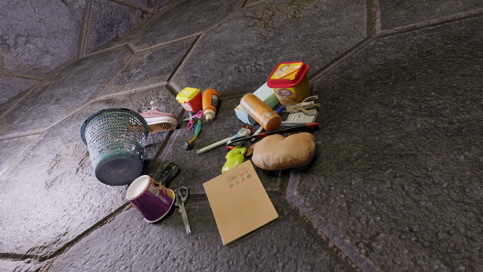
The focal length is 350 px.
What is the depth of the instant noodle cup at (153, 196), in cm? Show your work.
Opposite edges: (133, 180), (166, 214)
True span ≈ 13.2 cm
Span in pixels = √((166 - 133)² + (214 - 180)²) = 47 px
Depth = focal length × true span / span in pixels = 350 × 13.2 / 47 = 98.3 cm
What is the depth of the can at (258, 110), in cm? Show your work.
Opposite edges: (243, 96), (278, 128)
True span ≈ 14.3 cm
Span in pixels = √((278 - 243)² + (128 - 96)²) = 47 px
Depth = focal length × true span / span in pixels = 350 × 14.3 / 47 = 106.5 cm
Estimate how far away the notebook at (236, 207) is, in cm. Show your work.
Opposite edges: (221, 174), (251, 232)
True span ≈ 16.8 cm
Span in pixels = √((251 - 221)² + (232 - 174)²) = 65 px
Depth = focal length × true span / span in pixels = 350 × 16.8 / 65 = 90.5 cm
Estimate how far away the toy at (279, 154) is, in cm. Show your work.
Opposite edges: (251, 153), (315, 149)
True span ≈ 17.4 cm
Span in pixels = √((315 - 251)² + (153 - 149)²) = 64 px
Depth = focal length × true span / span in pixels = 350 × 17.4 / 64 = 95.2 cm
